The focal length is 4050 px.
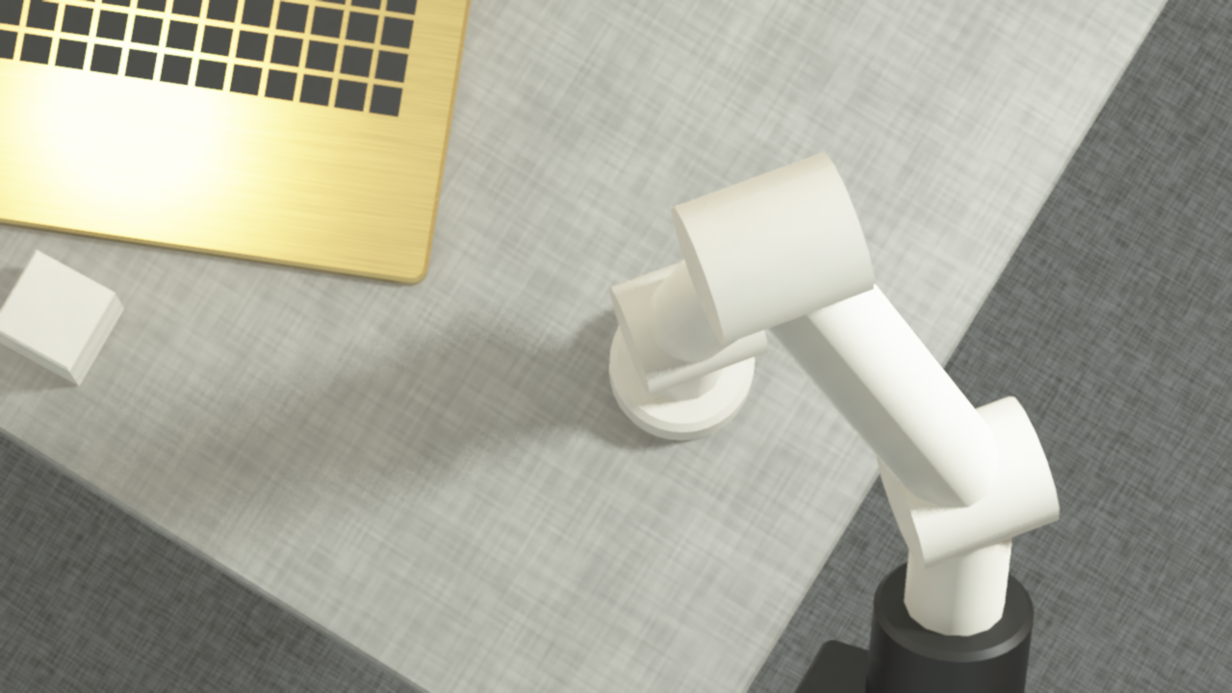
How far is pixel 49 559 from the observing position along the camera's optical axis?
2.844m

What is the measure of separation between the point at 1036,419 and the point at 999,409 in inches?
44.14

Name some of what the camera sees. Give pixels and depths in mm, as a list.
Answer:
- block (58,318): 2113 mm

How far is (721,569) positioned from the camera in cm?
214.1

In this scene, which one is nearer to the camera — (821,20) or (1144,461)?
(821,20)

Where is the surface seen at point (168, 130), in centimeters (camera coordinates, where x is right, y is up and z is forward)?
(-23.9, 11.6, 216.8)

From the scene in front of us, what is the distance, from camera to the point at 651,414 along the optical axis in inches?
83.47

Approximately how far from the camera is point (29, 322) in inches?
83.16

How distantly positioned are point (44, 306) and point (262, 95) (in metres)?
0.168

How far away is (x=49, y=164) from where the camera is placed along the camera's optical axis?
2.164 m

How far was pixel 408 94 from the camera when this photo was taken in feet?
7.131

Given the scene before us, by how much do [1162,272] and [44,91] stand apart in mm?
1004

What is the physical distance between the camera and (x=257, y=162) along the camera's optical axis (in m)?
2.166

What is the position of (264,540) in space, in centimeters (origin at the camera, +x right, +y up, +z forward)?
(-18.6, -10.3, 214.1)

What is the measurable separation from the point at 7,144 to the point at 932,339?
1.658 feet

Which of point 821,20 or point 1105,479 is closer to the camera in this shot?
point 821,20

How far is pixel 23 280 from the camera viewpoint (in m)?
2.116

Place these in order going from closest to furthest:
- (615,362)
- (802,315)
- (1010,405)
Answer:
1. (802,315)
2. (1010,405)
3. (615,362)
